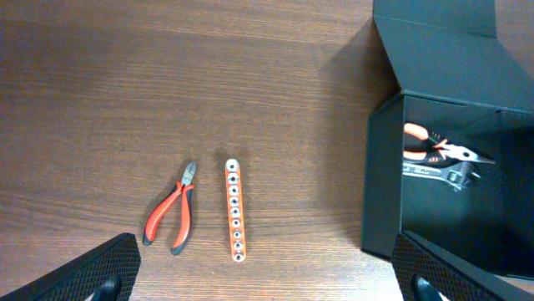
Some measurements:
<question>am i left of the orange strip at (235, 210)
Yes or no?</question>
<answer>no</answer>
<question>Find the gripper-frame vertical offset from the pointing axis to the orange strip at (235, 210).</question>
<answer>The gripper should go 134 millimeters down.</answer>
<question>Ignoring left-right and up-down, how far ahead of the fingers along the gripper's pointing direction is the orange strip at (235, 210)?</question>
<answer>Close to 189 millimeters.</answer>
